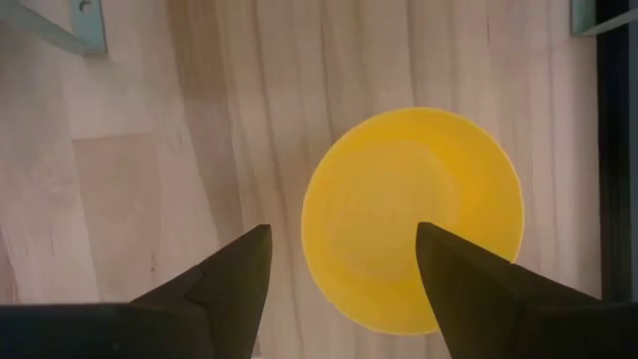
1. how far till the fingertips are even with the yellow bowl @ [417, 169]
10.1 centimeters
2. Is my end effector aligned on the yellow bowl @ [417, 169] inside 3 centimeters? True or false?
false
